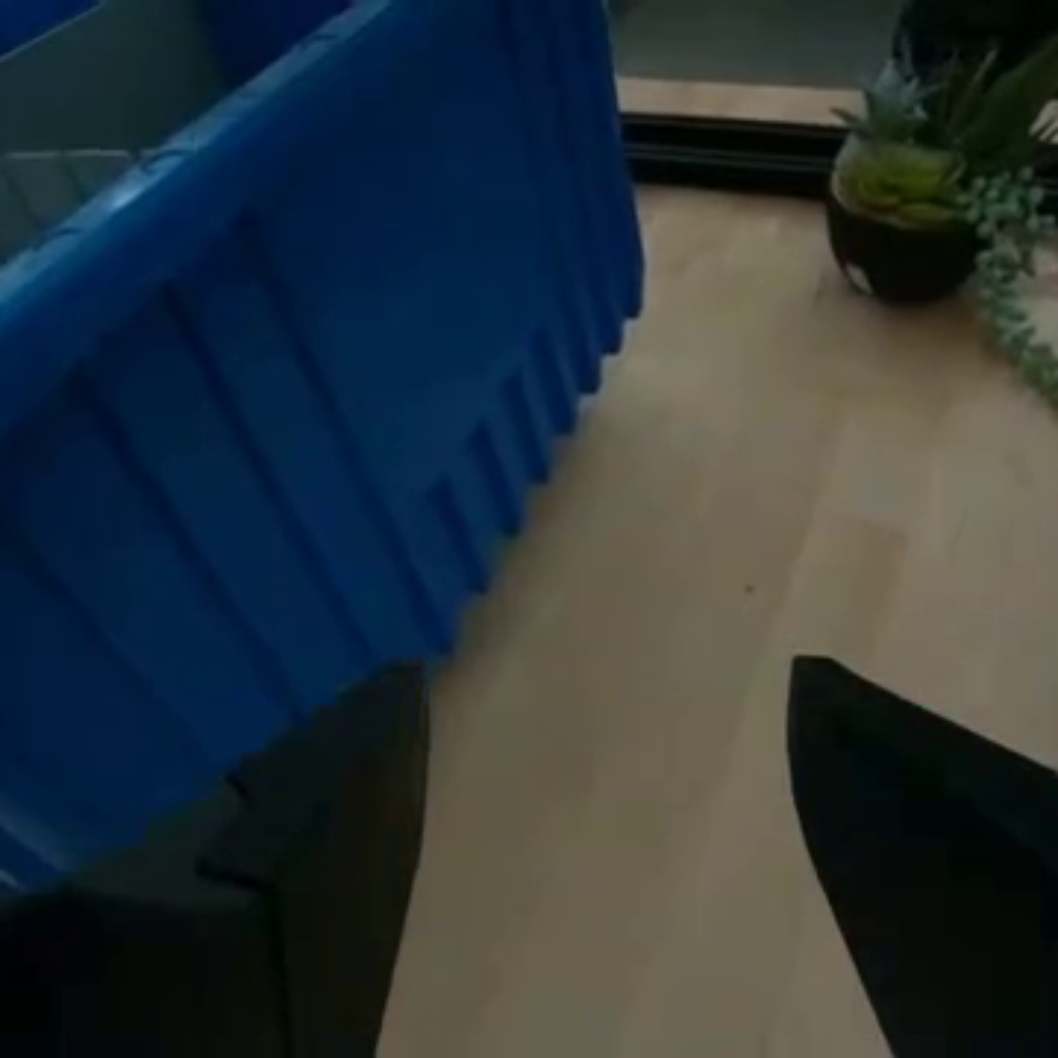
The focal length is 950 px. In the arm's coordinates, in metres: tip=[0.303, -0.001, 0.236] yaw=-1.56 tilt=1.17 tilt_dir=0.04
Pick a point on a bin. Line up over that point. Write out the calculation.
Bin: at (69, 456)
Going straight down, the gripper lands: below the picture
Error right in the picture ≈ -0.102 m
Error up in the picture ≈ 0.080 m
Picture right, in the arm's axes = (cos(yaw), sin(yaw)) = (cos(-1.56), sin(-1.56)) = (0.011, -1.000)
Picture up, in the arm's axes = (-sin(yaw), cos(yaw)) = (1.000, 0.011)
Move = error right × picture right + error up × picture up = -0.102 × (0.011, -1.000) + 0.080 × (1.000, 0.011) = (0.079, 0.103) m
Target = tip + move = (0.303, -0.001) + (0.079, 0.103) = (0.382, 0.102) m
Distance to move = √(0.079² + 0.103²) = 0.130 m
Already lined up (within 0.02 m)? 0.130 ≥ 0.02, so no
